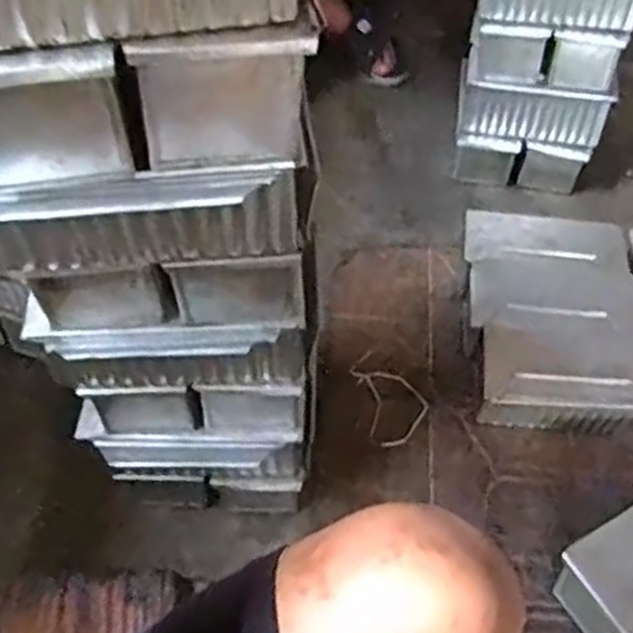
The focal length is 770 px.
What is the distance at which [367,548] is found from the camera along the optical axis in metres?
0.378

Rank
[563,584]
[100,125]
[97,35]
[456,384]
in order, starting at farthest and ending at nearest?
1. [456,384]
2. [563,584]
3. [100,125]
4. [97,35]

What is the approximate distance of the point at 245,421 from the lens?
715 mm

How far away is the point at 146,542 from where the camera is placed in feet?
2.787

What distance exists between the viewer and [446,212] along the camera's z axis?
3.771ft

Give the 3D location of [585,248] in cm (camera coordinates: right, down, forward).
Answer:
(35.0, -8.9, 99.0)

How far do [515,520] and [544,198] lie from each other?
1.761 feet

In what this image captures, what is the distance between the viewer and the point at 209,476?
0.795 m

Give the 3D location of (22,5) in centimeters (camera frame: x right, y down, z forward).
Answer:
(-12.6, -13.4, 33.9)

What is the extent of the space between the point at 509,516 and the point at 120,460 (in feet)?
1.381

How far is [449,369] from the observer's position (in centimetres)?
96.1

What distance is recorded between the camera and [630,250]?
0.985 metres

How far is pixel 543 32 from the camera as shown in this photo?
3.284 feet

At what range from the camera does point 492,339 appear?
89.0cm

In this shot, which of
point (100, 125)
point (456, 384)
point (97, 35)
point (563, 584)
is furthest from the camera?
point (456, 384)

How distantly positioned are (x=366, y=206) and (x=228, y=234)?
70.4cm

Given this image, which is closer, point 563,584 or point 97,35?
point 97,35

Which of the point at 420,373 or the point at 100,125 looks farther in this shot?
the point at 420,373

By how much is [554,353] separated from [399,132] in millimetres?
576

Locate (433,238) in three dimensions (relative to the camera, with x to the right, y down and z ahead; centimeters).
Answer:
(17.1, -11.4, 111.4)

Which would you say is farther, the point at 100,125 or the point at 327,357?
the point at 327,357

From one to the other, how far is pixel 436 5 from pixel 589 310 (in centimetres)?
66.9

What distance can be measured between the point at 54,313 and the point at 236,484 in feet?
0.986
